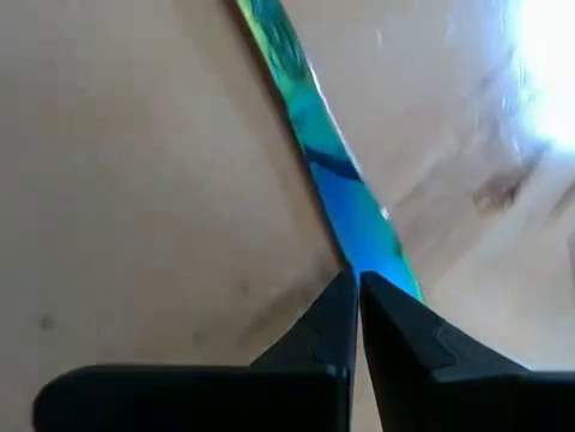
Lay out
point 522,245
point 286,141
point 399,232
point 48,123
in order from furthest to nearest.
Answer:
1. point 522,245
2. point 399,232
3. point 286,141
4. point 48,123

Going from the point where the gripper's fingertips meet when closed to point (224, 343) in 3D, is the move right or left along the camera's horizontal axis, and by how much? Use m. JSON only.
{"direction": "left", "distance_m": 0.032}

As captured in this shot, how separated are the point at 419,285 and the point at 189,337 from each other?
7.5cm

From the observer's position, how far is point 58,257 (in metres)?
0.077

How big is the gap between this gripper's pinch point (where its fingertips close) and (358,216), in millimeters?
20

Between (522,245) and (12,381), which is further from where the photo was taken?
(522,245)

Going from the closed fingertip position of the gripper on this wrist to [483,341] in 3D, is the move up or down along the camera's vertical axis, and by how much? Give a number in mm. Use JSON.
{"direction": "down", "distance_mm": 31}

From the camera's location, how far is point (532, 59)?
136mm

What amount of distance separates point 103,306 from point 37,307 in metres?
0.012

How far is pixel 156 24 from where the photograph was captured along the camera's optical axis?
0.078m

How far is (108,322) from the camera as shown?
0.084m

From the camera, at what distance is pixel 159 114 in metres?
0.081

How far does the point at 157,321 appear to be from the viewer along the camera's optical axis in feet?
0.292

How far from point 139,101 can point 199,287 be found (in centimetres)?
4.2

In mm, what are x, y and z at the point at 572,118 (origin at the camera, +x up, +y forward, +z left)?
(42, 157, -121)

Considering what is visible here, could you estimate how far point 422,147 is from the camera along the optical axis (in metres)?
0.115

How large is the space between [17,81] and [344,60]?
0.069 meters

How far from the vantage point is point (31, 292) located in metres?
0.076

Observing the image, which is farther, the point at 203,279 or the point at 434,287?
the point at 434,287

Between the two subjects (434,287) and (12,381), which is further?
(434,287)

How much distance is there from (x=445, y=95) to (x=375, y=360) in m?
0.085

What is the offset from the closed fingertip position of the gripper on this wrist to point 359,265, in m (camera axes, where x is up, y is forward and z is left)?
(0.006, 0.000, -0.004)

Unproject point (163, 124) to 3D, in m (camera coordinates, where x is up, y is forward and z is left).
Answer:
(0.019, 0.081, 0.025)

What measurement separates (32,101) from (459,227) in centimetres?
12.3

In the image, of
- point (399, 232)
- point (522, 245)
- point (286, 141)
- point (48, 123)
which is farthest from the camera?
point (522, 245)

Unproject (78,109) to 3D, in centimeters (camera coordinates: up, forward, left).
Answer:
(2.0, 7.5, 3.9)

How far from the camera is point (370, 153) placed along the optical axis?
0.106m
